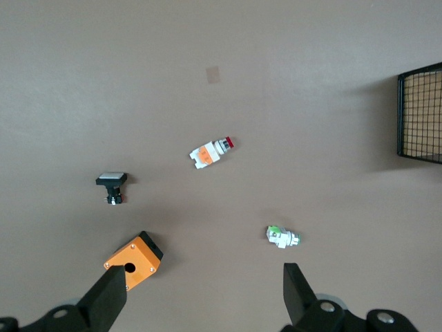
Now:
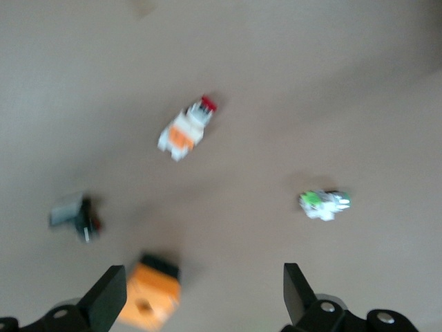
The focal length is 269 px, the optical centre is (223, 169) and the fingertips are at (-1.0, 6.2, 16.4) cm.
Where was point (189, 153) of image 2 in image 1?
[206, 167]
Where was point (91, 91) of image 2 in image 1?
[163, 111]
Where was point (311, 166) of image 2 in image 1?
[281, 207]
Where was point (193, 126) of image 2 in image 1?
[215, 151]
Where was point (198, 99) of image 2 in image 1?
[224, 138]
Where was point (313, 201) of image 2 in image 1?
[275, 231]
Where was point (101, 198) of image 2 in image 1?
[134, 180]
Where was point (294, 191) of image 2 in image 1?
[264, 222]
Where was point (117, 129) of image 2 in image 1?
[168, 138]
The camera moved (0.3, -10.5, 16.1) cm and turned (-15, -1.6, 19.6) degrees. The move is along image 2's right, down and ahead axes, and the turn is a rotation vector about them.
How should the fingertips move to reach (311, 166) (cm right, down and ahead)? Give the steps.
In image 1: (281, 207)
Lens distortion: small
Corrected for the turn = (281, 207) rotated by (15, 1.6, -19.6) degrees = (287, 114)
Shift in y = 114 - 166 = -52 px
Pixels from centre = 114 - 169 = -55 px
Depth = (focal length * move down - pixels from centre * move ahead) / shift = (269 * (-10.5) - (-55) * 16.1) / (-52) = (-2824.5 - (-885.5)) / (-52) = -1939 / (-52) = 37.3 cm
Right of the camera = (x - centre x) * depth / focal length = (311 - 223) * 37.3 / 269 = 12.2 cm
Down from the camera = (y - centre y) * depth / focal length = (166 - 169) * 37.3 / 269 = -0.4 cm
From the fingertips = (right, down, depth) - fingertips = (12.2, -0.4, 37.3) - (-1.0, 6.2, 16.4) = (13.2, -6.6, 20.9) cm
Between the fingers? no
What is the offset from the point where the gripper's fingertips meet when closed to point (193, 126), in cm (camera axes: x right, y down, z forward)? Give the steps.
In image 1: (215, 151)
Lens distortion: small
Corrected for the turn = (215, 151) rotated by (15, 1.6, -19.6) degrees = (204, 81)
Shift in y = 81 - 126 = -45 px
Pixels from centre = 81 - 169 = -88 px
Depth = (focal length * move down - pixels from centre * move ahead) / shift = (269 * (-10.5) - (-88) * 16.1) / (-45) = (-2824.5 - (-1416.8)) / (-45) = -1407.7 / (-45) = 31.3 cm
Right of the camera = (x - centre x) * depth / focal length = (193 - 223) * 31.3 / 269 = -3.5 cm
Down from the camera = (y - centre y) * depth / focal length = (126 - 169) * 31.3 / 269 = -5.0 cm
From the fingertips = (right, down, depth) - fingertips = (-3.5, -5.0, 31.3) - (-1.0, 6.2, 16.4) = (-2.5, -11.2, 14.9) cm
Between the fingers? no
